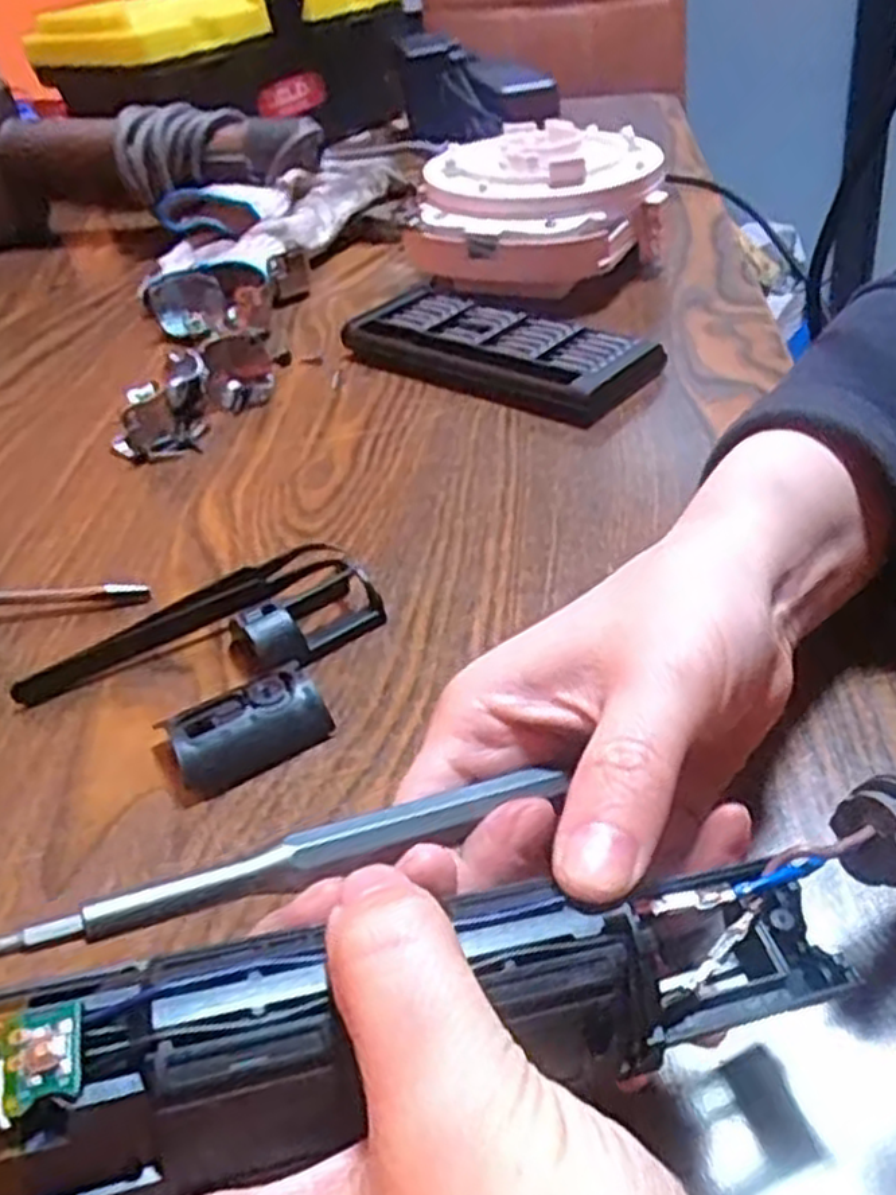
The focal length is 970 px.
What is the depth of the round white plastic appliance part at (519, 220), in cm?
56.1
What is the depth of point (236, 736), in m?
0.279
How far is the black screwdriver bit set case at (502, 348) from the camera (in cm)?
48.0
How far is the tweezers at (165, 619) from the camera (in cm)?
32.8
